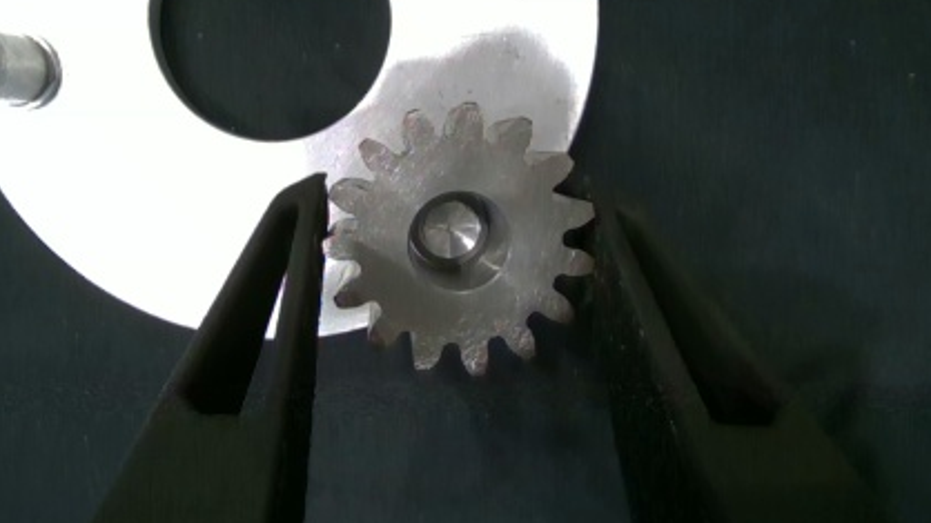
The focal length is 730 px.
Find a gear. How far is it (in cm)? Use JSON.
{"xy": [457, 225], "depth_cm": 12.3}
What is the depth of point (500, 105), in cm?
15.2
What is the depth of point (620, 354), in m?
0.099
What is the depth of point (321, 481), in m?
0.172
